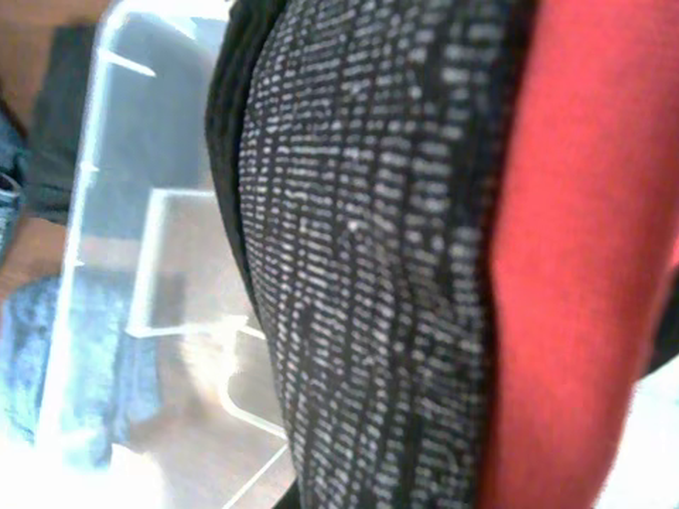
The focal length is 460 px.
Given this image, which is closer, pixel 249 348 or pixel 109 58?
pixel 109 58

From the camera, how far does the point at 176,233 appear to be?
30.4 centimetres

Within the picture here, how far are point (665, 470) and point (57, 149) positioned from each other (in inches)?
20.12

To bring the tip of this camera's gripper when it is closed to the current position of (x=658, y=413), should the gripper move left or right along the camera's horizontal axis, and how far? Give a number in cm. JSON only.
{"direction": "right", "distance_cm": 14.7}

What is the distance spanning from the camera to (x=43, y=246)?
0.47 meters

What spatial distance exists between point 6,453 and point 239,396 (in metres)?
0.31

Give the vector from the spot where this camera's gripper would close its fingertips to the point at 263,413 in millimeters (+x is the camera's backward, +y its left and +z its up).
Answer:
(-270, 66, -90)

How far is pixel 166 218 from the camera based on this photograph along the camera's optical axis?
296 millimetres

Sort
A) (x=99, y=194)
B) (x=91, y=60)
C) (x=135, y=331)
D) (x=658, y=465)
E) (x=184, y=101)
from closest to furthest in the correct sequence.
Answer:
(x=658, y=465) < (x=99, y=194) < (x=184, y=101) < (x=135, y=331) < (x=91, y=60)

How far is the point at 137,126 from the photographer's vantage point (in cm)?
25.9

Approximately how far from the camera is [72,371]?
0.918ft

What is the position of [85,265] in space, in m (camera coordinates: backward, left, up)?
(-0.264, 0.140, -0.006)

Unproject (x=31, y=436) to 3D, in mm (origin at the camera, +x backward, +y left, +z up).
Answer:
(-412, 262, -156)

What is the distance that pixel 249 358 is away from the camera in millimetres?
367

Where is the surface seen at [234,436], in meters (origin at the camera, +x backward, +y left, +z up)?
(-0.378, 0.084, -0.147)

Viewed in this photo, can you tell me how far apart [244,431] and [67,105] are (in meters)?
0.33

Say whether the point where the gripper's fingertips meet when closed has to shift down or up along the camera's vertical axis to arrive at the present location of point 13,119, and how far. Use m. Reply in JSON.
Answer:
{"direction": "up", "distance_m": 0.170}

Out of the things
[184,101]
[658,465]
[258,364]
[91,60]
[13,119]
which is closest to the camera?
[658,465]

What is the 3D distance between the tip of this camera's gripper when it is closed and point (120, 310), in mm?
238

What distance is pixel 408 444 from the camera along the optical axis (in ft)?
0.20

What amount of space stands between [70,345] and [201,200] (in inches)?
4.52

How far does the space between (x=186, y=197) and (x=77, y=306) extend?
0.291 feet

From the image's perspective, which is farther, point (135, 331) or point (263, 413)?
point (263, 413)

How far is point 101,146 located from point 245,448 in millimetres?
252

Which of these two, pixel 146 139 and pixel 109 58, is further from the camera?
pixel 146 139

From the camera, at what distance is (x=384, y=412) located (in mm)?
64

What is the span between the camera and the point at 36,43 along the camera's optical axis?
0.47 metres
